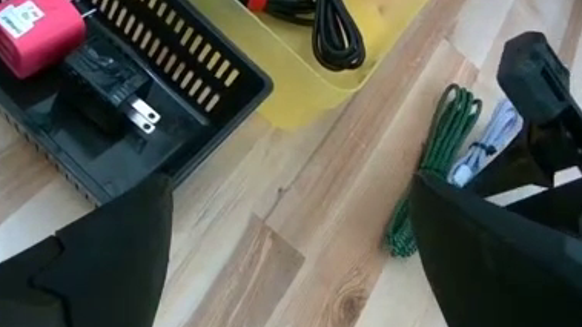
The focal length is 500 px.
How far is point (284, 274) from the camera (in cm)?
27.9
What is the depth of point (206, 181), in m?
0.287
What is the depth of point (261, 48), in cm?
27.9
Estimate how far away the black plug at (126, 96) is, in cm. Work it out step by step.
True span ≈ 5.6 cm
Edge pixels: (71, 53), (157, 120)
Span in pixels = sqrt((157 - 71)^2 + (120 - 53)^2) = 109 px
Depth = focal length * true span / span in pixels = 500 * 5.6 / 109 = 25.7 cm
